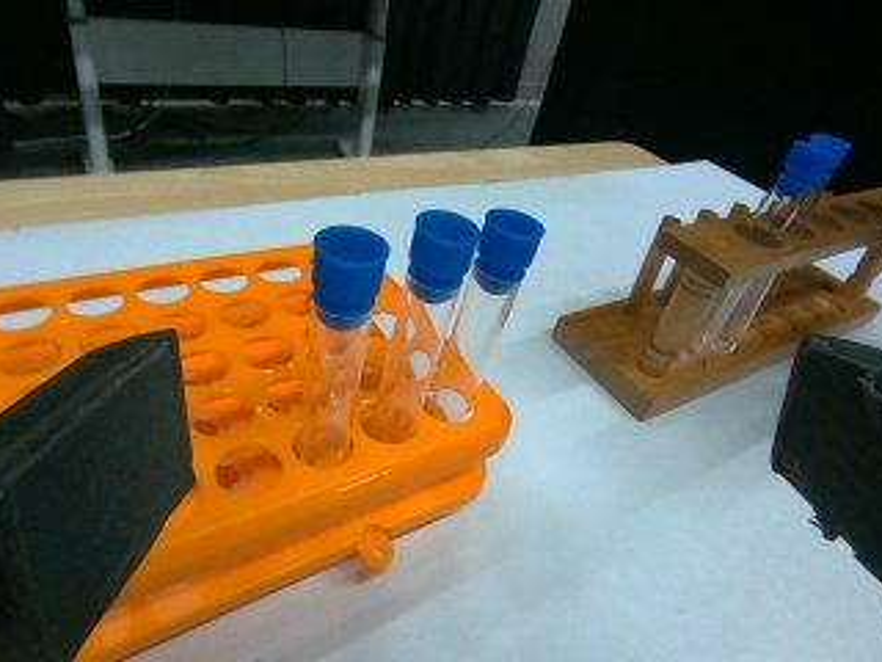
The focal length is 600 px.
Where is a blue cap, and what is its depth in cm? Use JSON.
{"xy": [348, 246], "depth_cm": 13.2}
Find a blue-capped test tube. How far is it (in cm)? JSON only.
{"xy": [447, 233], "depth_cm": 14.6}
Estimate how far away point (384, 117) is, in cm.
232.5
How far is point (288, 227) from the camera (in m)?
0.360
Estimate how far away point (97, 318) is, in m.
0.201
